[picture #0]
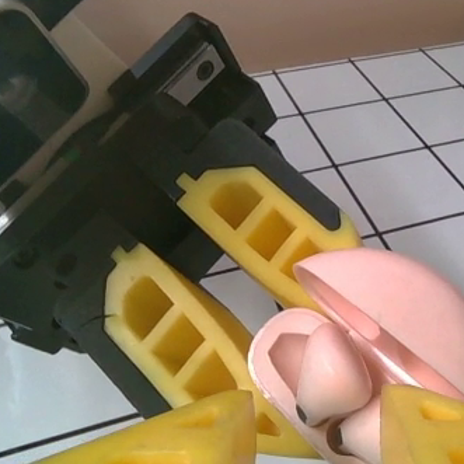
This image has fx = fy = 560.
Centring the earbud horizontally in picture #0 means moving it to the left.
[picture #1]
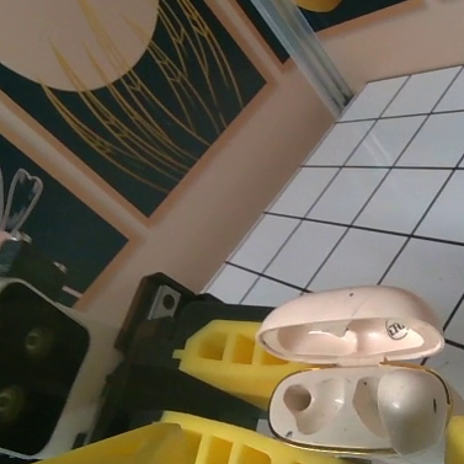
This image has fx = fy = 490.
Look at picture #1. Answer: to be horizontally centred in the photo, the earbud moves left.
